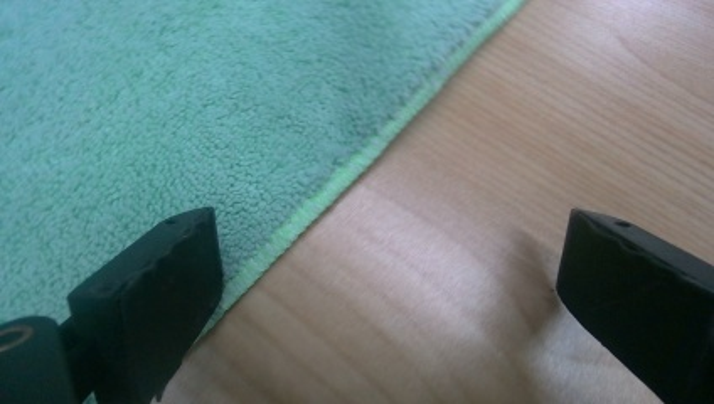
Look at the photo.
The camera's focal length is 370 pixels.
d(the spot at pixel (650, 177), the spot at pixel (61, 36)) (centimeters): 19.6
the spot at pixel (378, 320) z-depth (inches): 3.8
